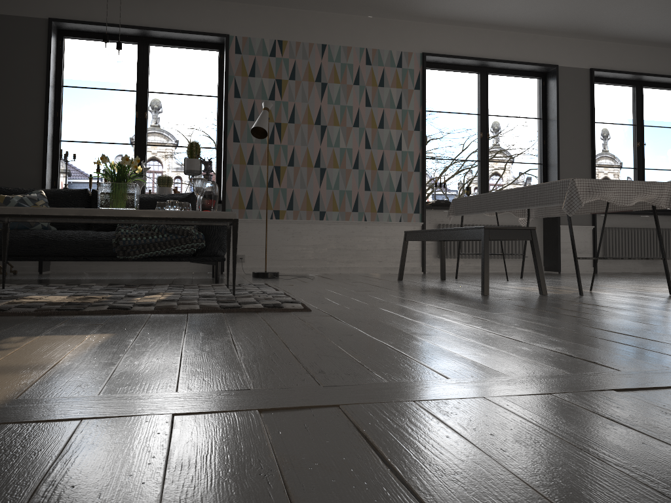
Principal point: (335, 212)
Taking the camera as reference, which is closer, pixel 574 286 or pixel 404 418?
pixel 404 418

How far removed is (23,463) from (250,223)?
554 centimetres

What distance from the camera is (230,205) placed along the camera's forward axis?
631 centimetres

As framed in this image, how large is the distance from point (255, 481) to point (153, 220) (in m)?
2.69

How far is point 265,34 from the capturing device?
6501 mm

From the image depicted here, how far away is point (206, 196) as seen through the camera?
152 inches

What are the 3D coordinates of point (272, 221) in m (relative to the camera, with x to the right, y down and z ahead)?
(-0.70, 0.10, 6.38)

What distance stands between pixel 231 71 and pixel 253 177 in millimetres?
1187

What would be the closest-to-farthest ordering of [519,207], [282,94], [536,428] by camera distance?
1. [536,428]
2. [519,207]
3. [282,94]

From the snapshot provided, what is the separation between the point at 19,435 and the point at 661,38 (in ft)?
27.4

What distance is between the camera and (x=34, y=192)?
4.82m

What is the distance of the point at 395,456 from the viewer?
0.88m

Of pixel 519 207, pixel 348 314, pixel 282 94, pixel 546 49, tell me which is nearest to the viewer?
pixel 348 314

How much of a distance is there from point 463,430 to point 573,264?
22.4 ft

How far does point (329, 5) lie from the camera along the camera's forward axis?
6.49 metres

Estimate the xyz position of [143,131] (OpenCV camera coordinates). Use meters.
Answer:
(-2.09, -0.87, 6.33)

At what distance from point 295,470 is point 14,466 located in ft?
1.30

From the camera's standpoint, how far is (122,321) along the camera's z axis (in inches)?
91.7

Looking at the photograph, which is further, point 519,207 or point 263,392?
point 519,207

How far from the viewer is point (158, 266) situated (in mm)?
6360

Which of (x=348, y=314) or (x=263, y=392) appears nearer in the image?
(x=263, y=392)

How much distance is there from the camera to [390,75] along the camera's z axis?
22.4ft

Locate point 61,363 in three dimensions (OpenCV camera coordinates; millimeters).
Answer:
(-722, 399, 1527)
